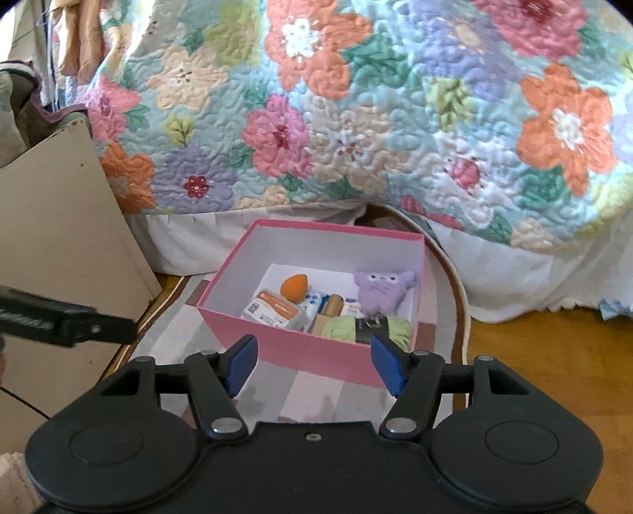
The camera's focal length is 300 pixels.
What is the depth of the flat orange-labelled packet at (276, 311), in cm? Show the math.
Real size ≈ 9.4 cm
Edge pixels: (251, 301), (307, 324)
Size in pixels = sqrt((307 - 251)^2 + (324 - 301)^2) = 61 px
Distance = focal length * real size / size in pixels = 300 * 9.4 / 61 = 46.2 cm
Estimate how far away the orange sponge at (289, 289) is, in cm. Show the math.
Real size ≈ 4.3 cm
Edge pixels: (280, 289), (307, 289)
Size in pixels = 307 - 280 = 27 px
Distance = focal length * real size / size in pixels = 300 * 4.3 / 27 = 47.8 cm
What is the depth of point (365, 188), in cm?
43.4
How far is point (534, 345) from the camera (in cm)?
38.1
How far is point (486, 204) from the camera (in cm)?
32.1
